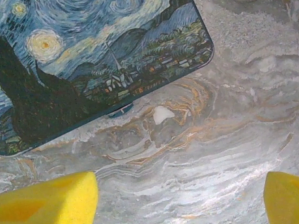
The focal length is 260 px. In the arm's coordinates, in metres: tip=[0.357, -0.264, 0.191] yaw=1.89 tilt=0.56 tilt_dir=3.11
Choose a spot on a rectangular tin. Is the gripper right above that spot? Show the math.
Rectangular tin: at (77, 31)
Where the gripper would land: (145, 137)
Offset right in the image ≈ -0.055 m
Offset up in the image ≈ 0.083 m
Image right, in the arm's axes = (cos(yaw), sin(yaw)) = (cos(1.89), sin(1.89)) = (-0.314, 0.949)
Image up, in the arm's axes = (-sin(yaw), cos(yaw)) = (-0.949, -0.314)
Move = offset right * image right + offset up * image up = -0.055 * (-0.314, 0.949) + 0.083 * (-0.949, -0.314) = (-0.061, -0.078) m
Target = tip + move = (0.357, -0.264) + (-0.061, -0.078) = (0.296, -0.342) m
Length of the move = sqrt((-0.061)^2 + (-0.078)^2) = 0.099 m
Lined up (within 0.02 m)? 0.099 >= 0.02, so no
